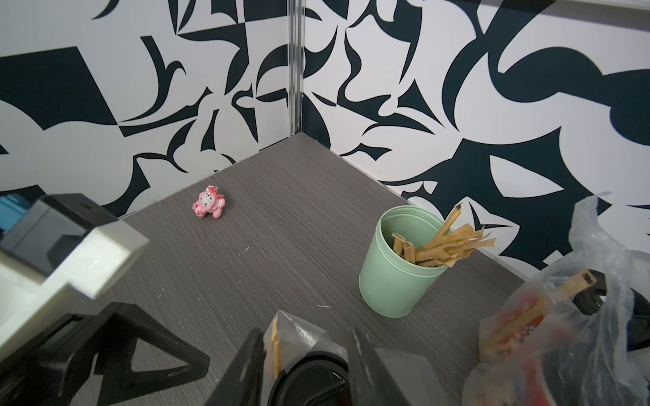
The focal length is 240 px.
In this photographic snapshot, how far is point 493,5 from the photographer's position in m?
0.39

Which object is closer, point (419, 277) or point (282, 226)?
point (419, 277)

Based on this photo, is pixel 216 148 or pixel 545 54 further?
pixel 216 148

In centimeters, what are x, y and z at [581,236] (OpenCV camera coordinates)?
(23.8, 2.9, 24.0)

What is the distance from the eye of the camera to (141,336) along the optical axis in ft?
0.58

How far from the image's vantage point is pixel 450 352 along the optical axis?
1.299 feet

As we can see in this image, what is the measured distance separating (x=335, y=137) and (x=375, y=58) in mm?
237

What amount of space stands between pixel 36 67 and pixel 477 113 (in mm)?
753

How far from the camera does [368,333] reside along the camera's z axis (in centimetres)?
39.9

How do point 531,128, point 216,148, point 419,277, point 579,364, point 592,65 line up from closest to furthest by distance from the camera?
1. point 579,364
2. point 419,277
3. point 592,65
4. point 531,128
5. point 216,148

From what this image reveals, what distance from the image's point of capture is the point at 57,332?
0.15 m

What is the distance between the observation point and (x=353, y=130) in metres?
0.68

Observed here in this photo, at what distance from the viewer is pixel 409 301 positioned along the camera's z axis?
0.38m

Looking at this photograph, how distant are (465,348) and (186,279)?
1.608ft

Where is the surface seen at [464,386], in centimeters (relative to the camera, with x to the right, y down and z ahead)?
(19.6, 24.3, 35.4)

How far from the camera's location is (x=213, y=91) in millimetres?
576

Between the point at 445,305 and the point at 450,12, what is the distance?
47.7 cm

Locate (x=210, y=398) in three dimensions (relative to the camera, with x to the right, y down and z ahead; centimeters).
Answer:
(-3.0, 4.7, 6.0)

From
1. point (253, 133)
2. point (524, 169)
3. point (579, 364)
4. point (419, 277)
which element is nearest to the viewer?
point (579, 364)

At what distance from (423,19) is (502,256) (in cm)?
48.2

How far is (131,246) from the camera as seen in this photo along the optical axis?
0.414ft

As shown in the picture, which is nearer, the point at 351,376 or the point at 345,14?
the point at 351,376

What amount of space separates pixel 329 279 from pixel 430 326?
0.604 ft
